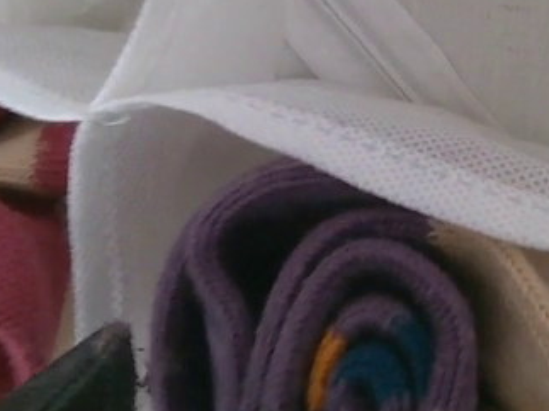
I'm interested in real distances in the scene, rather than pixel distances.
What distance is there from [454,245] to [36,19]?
0.160m

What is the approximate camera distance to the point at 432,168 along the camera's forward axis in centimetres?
8.6

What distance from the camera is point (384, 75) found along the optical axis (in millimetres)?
164

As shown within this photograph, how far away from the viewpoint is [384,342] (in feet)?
0.276

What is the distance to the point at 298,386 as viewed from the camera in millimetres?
85

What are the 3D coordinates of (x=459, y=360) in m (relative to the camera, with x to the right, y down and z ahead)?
(0.022, 0.018, 0.079)

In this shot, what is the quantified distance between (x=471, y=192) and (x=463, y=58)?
80mm

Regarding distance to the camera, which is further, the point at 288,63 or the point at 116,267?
the point at 288,63

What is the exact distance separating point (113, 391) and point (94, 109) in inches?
1.63

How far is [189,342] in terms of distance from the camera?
10.3cm

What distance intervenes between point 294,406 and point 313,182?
29 millimetres

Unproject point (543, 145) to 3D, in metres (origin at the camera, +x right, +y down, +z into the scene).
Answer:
(0.064, -0.014, 0.153)

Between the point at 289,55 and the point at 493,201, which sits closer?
the point at 493,201

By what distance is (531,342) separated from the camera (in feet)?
0.259

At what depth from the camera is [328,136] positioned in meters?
0.087

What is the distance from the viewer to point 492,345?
84 mm

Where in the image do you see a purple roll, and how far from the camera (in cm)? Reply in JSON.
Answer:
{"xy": [315, 362], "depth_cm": 8.6}
